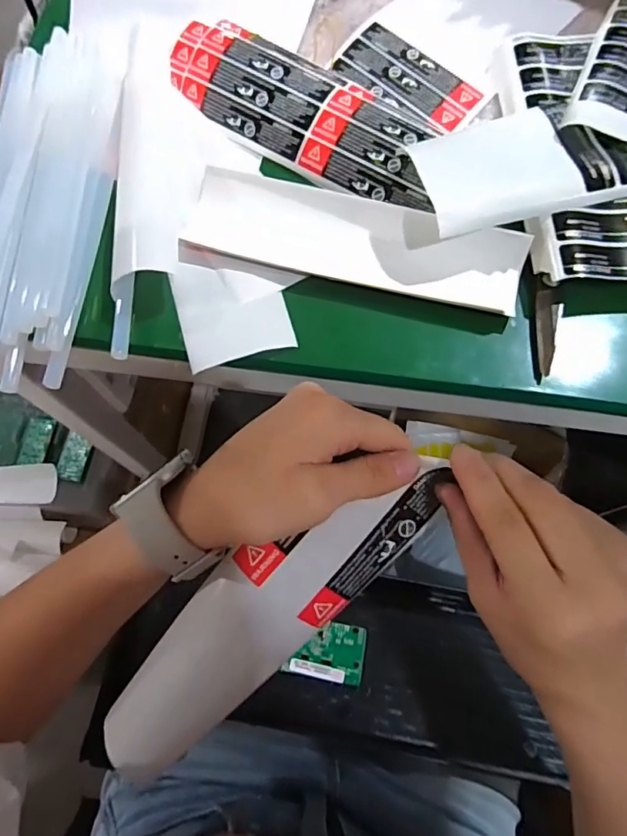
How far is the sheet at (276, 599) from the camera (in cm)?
27.3
